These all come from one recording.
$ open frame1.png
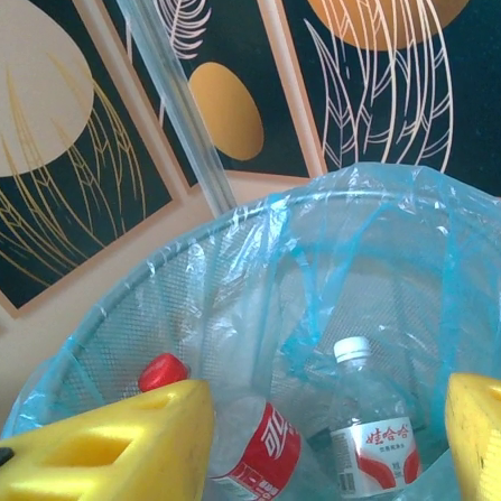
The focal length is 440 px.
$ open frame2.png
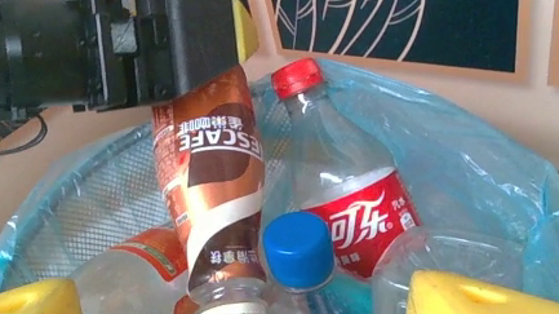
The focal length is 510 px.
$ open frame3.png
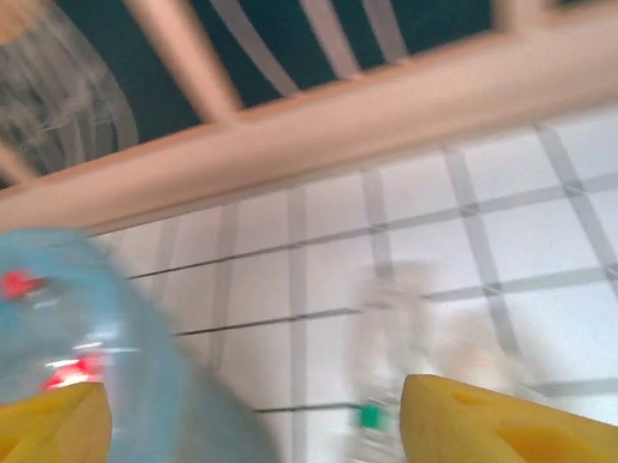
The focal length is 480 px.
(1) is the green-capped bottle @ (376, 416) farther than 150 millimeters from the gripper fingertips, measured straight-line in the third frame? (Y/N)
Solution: Y.
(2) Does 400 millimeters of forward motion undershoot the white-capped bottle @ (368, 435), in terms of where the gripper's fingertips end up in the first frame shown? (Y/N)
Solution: N.
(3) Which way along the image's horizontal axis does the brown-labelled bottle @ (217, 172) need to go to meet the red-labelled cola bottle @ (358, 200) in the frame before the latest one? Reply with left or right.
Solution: Right.
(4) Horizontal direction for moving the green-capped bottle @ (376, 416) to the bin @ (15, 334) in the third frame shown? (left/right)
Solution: Left.
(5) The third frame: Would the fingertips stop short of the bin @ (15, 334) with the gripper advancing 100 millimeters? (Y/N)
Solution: Y.
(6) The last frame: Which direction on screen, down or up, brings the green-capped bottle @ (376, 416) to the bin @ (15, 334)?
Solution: Up.
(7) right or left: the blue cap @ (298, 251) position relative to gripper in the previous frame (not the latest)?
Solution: Right.
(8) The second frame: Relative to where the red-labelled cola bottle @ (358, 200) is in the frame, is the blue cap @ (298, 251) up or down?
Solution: Down.
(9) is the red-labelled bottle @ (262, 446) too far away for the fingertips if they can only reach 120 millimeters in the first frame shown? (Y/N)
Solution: Y.
